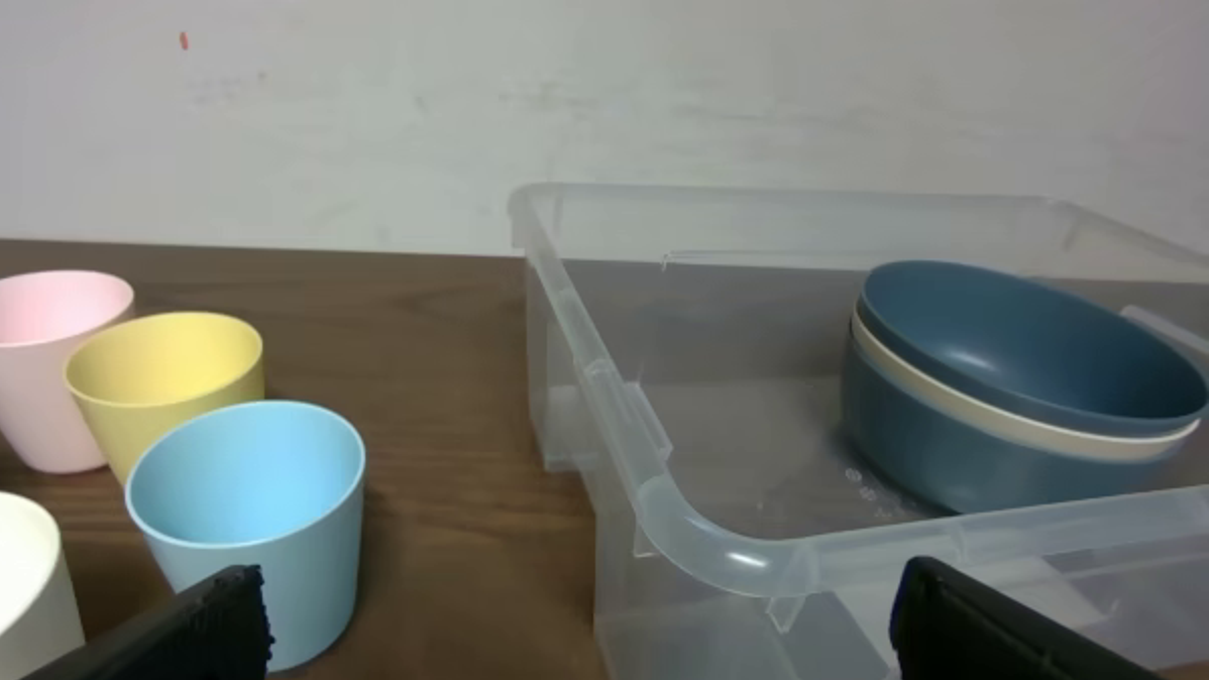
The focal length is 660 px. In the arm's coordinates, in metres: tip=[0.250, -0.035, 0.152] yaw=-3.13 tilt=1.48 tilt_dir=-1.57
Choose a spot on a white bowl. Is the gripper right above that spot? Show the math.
White bowl: at (1058, 440)
Where the gripper would land: below the picture
Gap right in the picture ~ 0.242 m
Gap up in the picture ~ 0.180 m
Picture right, in the arm's axes = (cos(yaw), sin(yaw)) = (cos(-3.13), sin(-3.13)) = (-1.000, -0.012)
Picture up, in the arm's axes = (-sin(yaw), cos(yaw)) = (0.012, -1.000)
Move = gap right * picture right + gap up * picture up = 0.242 * (-1.000, -0.012) + 0.180 * (0.012, -1.000) = (-0.240, -0.183) m
New position = tip + move = (0.250, -0.035) + (-0.240, -0.183) = (0.010, -0.218) m
Length of the move = sqrt((-0.240)**2 + (-0.183)**2) = 0.302 m
Lined up (within 0.02 m)? 0.302 >= 0.02, so no
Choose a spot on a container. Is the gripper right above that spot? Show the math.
Container: at (695, 283)
Where the gripper would land: below the picture
Gap right in the picture ~ 0.090 m
Gap up in the picture ~ 0.319 m
Picture right, in the arm's axes = (cos(yaw), sin(yaw)) = (cos(-3.13), sin(-3.13)) = (-1.000, -0.012)
Picture up, in the arm's axes = (-sin(yaw), cos(yaw)) = (0.012, -1.000)
Move = gap right * picture right + gap up * picture up = 0.090 * (-1.000, -0.012) + 0.319 * (0.012, -1.000) = (-0.086, -0.320) m
New position = tip + move = (0.250, -0.035) + (-0.086, -0.320) = (0.164, -0.355) m
Length of the move = sqrt((-0.086)**2 + (-0.320)**2) = 0.331 m
Lined up (within 0.02 m)? 0.331 >= 0.02, so no
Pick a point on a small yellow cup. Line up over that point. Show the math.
Small yellow cup: at (166, 366)
Where the gripper would land: below the picture
Gap right in the picture ~ -0.182 m
Gap up in the picture ~ 0.203 m
Picture right, in the arm's axes = (cos(yaw), sin(yaw)) = (cos(-3.13), sin(-3.13)) = (-1.000, -0.012)
Picture up, in the arm's axes = (-sin(yaw), cos(yaw)) = (0.012, -1.000)
Move = gap right * picture right + gap up * picture up = -0.182 * (-1.000, -0.012) + 0.203 * (0.012, -1.000) = (0.184, -0.201) m
New position = tip + move = (0.250, -0.035) + (0.184, -0.201) = (0.434, -0.236) m
Length of the move = sqrt(0.184**2 + (-0.201)**2) = 0.273 m
Lined up before the move (within 0.02 m)? 0.273 >= 0.02, so no
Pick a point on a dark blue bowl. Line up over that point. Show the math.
Dark blue bowl: at (1010, 340)
Where the gripper would land: below the picture
Gap right in the picture ~ 0.297 m
Gap up in the picture ~ 0.305 m
Picture right, in the arm's axes = (cos(yaw), sin(yaw)) = (cos(-3.13), sin(-3.13)) = (-1.000, -0.012)
Picture up, in the arm's axes = (-sin(yaw), cos(yaw)) = (0.012, -1.000)
Move = gap right * picture right + gap up * picture up = 0.297 * (-1.000, -0.012) + 0.305 * (0.012, -1.000) = (-0.293, -0.309) m
New position = tip + move = (0.250, -0.035) + (-0.293, -0.309) = (-0.043, -0.344) m
Length of the move = sqrt((-0.293)**2 + (-0.309)**2) = 0.426 m
Lined up before the move (within 0.02 m)? 0.426 >= 0.02, so no
